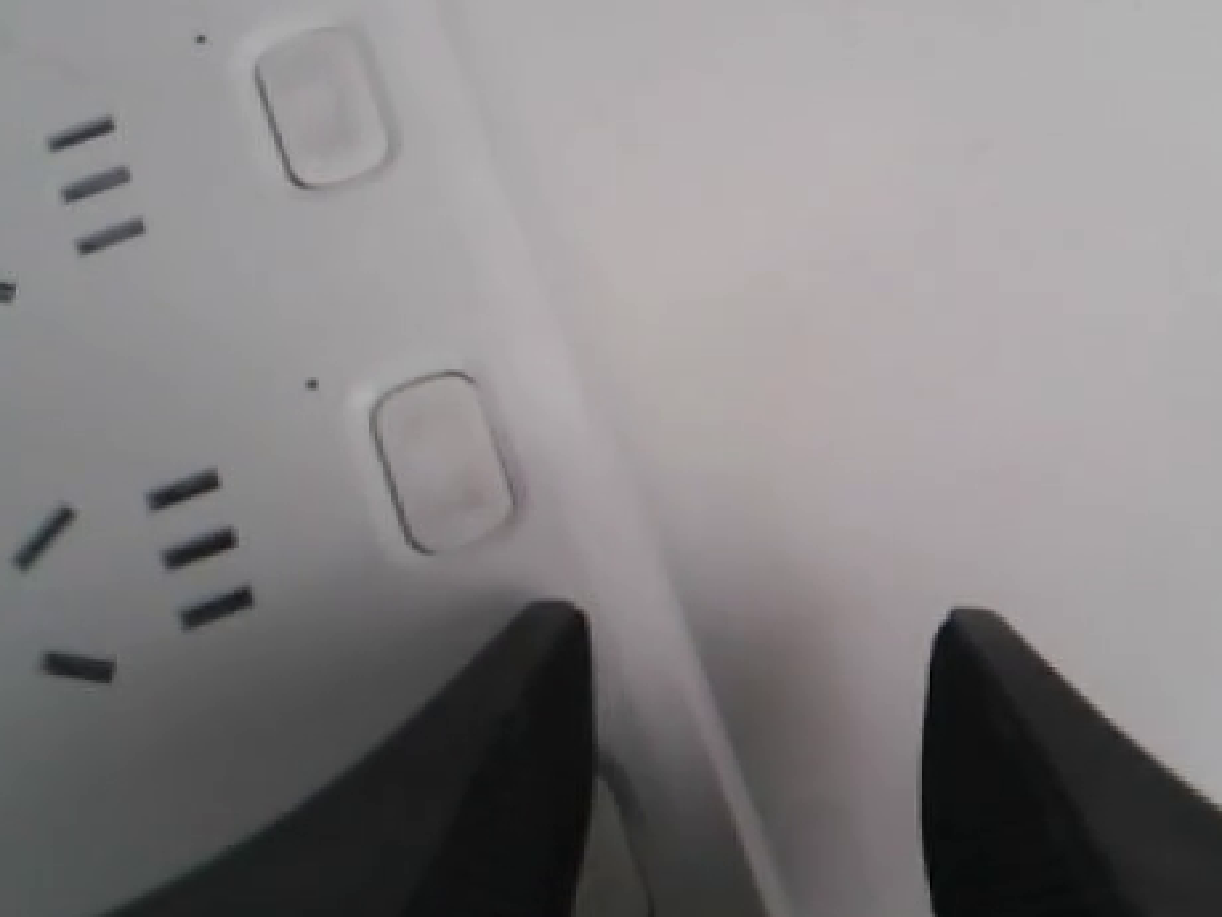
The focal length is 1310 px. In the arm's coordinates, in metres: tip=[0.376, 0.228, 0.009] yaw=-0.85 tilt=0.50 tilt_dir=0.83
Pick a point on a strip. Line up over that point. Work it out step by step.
Strip: at (62, 516)
Going straight down, the gripper lands at: (764, 743)
Error right in the picture ≈ -0.069 m
Error up in the picture ≈ 0.023 m
Picture right, in the arm's axes = (cos(yaw), sin(yaw)) = (cos(-0.85), sin(-0.85)) = (0.660, -0.751)
Picture up, in the arm's axes = (-sin(yaw), cos(yaw)) = (0.751, 0.660)
Move = error right · picture right + error up · picture up = -0.069 · (0.660, -0.751) + 0.023 · (0.751, 0.660) = (-0.028, 0.067) m
Target = tip + move = (0.376, 0.228) + (-0.028, 0.067) = (0.348, 0.295) m
Length of the move = √((-0.028)² + 0.067²) = 0.073 m
Lined up to begin with (within 0.02 m)? 0.073 ≥ 0.02, so no
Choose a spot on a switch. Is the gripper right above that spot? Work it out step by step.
Switch: at (439, 455)
Going straight down, the gripper lands at: (764, 743)
Error right in the picture ≈ -0.034 m
Error up in the picture ≈ 0.030 m
Picture right, in the arm's axes = (cos(yaw), sin(yaw)) = (cos(-0.85), sin(-0.85)) = (0.660, -0.751)
Picture up, in the arm's axes = (-sin(yaw), cos(yaw)) = (0.751, 0.660)
Move = error right · picture right + error up · picture up = -0.034 · (0.660, -0.751) + 0.030 · (0.751, 0.660) = (0.000, 0.045) m
Target = tip + move = (0.376, 0.228) + (0.000, 0.045) = (0.376, 0.273) m
Length of the move = √(0.000² + 0.045²) = 0.045 m
Lined up (within 0.02 m)? 0.045 ≥ 0.02, so no
